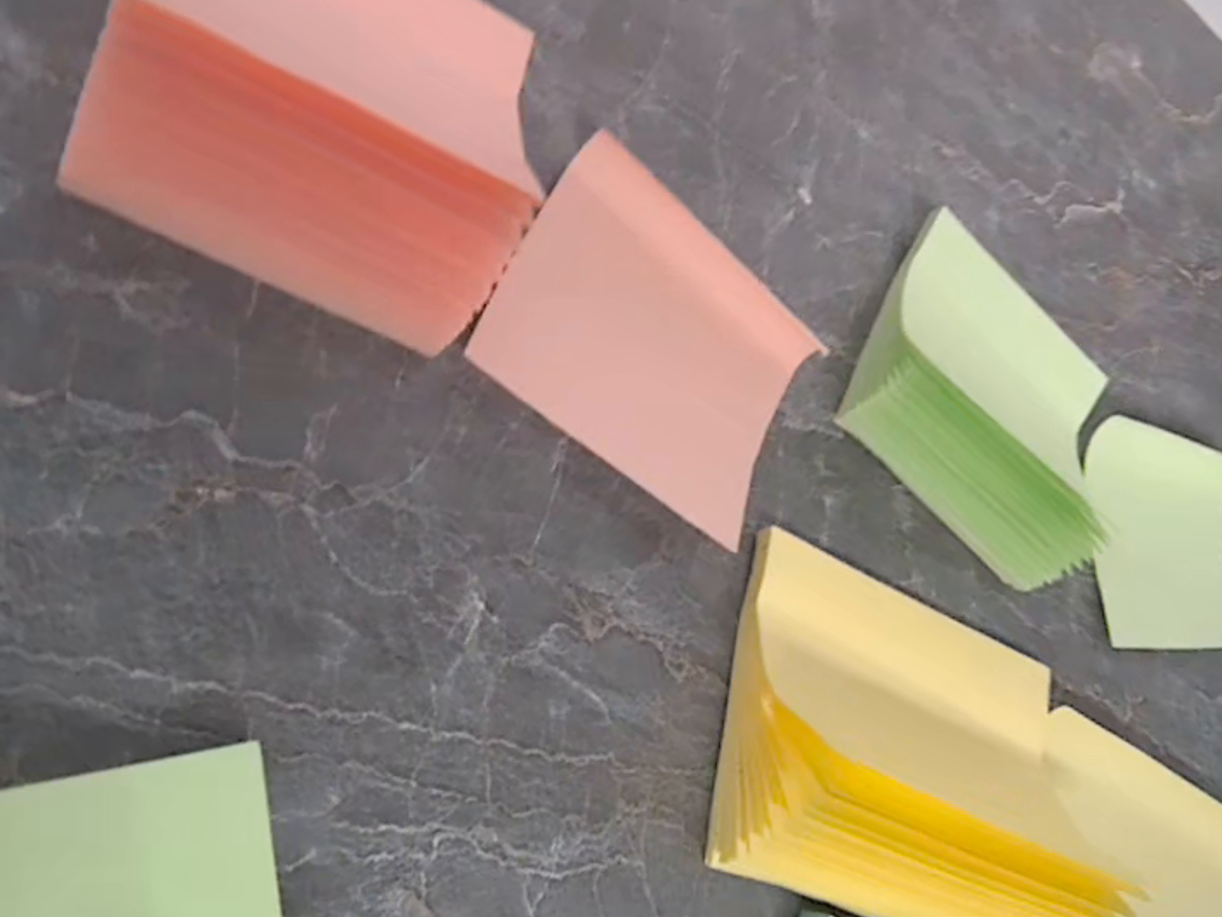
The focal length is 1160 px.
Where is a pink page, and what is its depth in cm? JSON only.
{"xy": [629, 336], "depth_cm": 26.2}
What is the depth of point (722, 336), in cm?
27.8
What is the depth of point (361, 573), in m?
0.227
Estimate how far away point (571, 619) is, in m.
0.251
